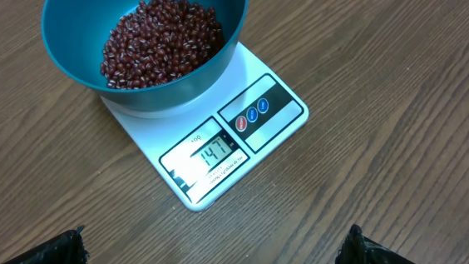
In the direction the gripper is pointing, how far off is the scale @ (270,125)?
17.4 centimeters
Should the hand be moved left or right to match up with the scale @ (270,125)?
right
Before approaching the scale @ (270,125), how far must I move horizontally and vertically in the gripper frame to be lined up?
5.1 centimeters to the right, 2.0 centimeters down
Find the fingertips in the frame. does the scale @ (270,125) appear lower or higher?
higher
